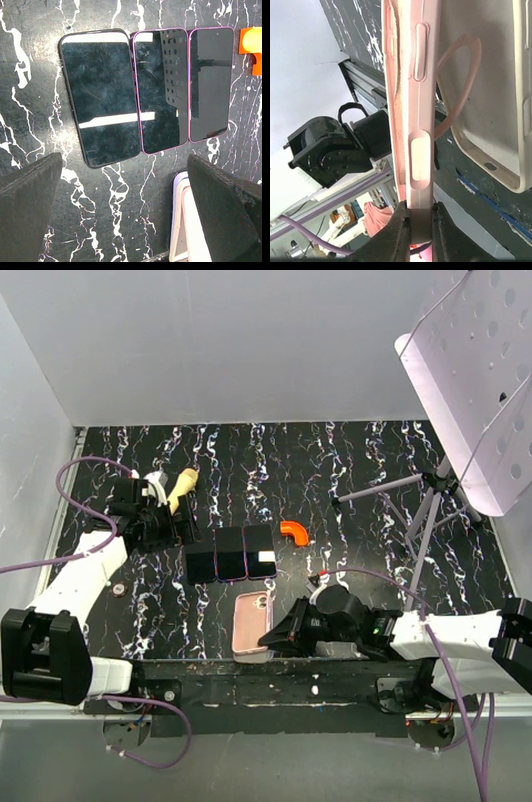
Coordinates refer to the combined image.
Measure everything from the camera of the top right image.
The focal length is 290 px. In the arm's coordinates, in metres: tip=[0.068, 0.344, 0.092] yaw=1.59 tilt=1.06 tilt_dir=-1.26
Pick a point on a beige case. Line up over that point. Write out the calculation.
Beige case: at (485, 79)
Going straight down, the gripper lands at: (517, 157)
Offset right in the image: about -0.041 m
Offset up in the image: about 0.022 m
Image right, in the arm's axes = (cos(yaw), sin(yaw)) = (cos(1.59), sin(1.59)) = (-0.019, 1.000)
Image up, in the arm's axes = (-sin(yaw), cos(yaw)) = (-1.000, -0.019)
Move = offset right * image right + offset up * image up = -0.041 * (-0.019, 1.000) + 0.022 * (-1.000, -0.019) = (-0.021, -0.041) m
Target = tip + move = (0.068, 0.344) + (-0.021, -0.041) = (0.047, 0.303) m
Length of the move = sqrt((-0.021)^2 + (-0.041)^2) = 0.046 m
Lined up to begin with (within 0.02 m)? 0.046 >= 0.02, so no
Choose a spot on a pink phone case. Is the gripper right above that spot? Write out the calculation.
Pink phone case: at (408, 79)
Going straight down, the gripper lands at: (517, 157)
Offset right in the image: about -0.024 m
Offset up in the image: about 0.066 m
Image right, in the arm's axes = (cos(yaw), sin(yaw)) = (cos(1.59), sin(1.59)) = (-0.019, 1.000)
Image up, in the arm's axes = (-sin(yaw), cos(yaw)) = (-1.000, -0.019)
Move = offset right * image right + offset up * image up = -0.024 * (-0.019, 1.000) + 0.066 * (-1.000, -0.019) = (-0.066, -0.025) m
Target = tip + move = (0.068, 0.344) + (-0.066, -0.025) = (0.002, 0.319) m
Length of the move = sqrt((-0.066)^2 + (-0.025)^2) = 0.071 m
Lined up (within 0.02 m)? 0.071 >= 0.02, so no
